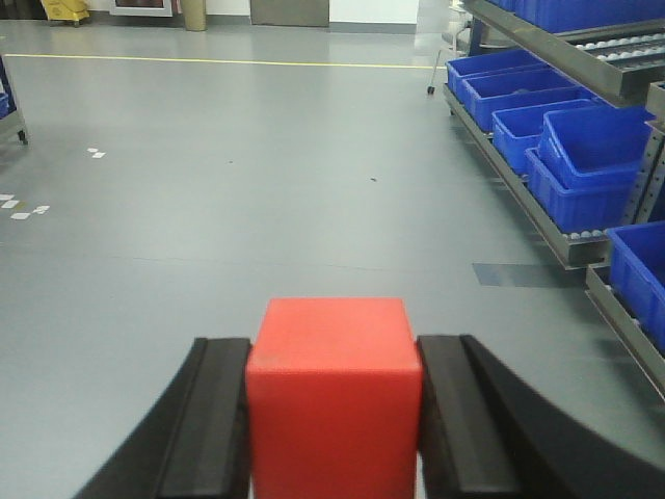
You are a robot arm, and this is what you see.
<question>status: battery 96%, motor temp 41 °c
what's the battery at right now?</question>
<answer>the battery is at 96%.</answer>
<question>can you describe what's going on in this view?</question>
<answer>a gripper with dark fingers is holding a bright red block in front of the camera. behind it is a wide, mostly empty grey floor with a yellow line across the far end. on the right there are metal racks with blue plastic bins on them.</answer>
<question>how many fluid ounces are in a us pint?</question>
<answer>there are 16 us fluid ounces in a us pint.</answer>
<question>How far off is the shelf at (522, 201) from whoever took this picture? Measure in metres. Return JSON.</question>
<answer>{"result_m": 1.90}</answer>
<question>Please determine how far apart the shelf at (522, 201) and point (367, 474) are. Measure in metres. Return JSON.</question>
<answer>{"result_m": 1.93}</answer>
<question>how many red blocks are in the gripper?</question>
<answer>there's one red block.</answer>
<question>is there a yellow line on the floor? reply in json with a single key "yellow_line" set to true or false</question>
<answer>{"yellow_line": true}</answer>
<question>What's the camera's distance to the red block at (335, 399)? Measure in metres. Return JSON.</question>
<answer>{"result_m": 0.10}</answer>
